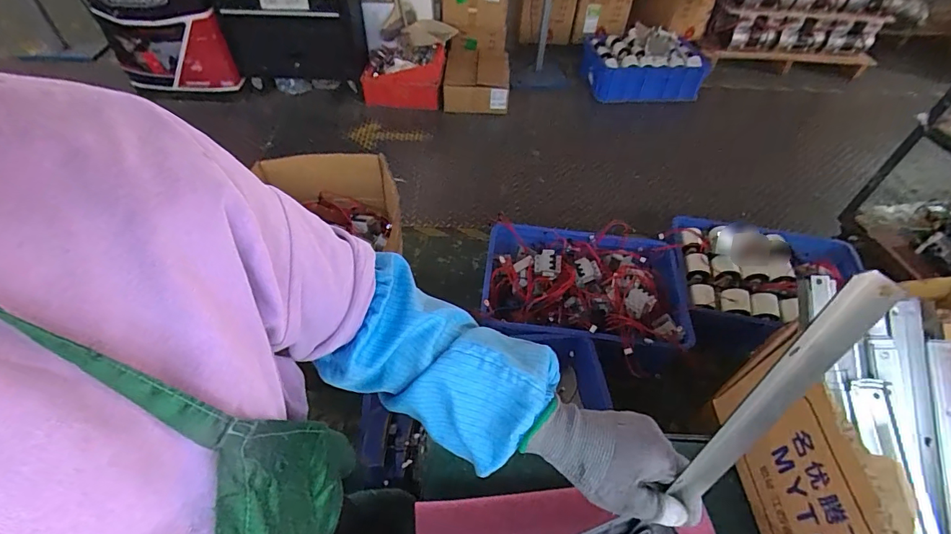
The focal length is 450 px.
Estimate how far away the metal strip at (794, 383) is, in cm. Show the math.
Endpoints: (668, 493), (888, 278)
Real size ≈ 18.9 cm
Size in the image = √((888 - 668)² + (493 - 278)²) = 308 px
Distance = focal length × real size / size in the image = 450 × 18.9 / 308 = 27.6 cm
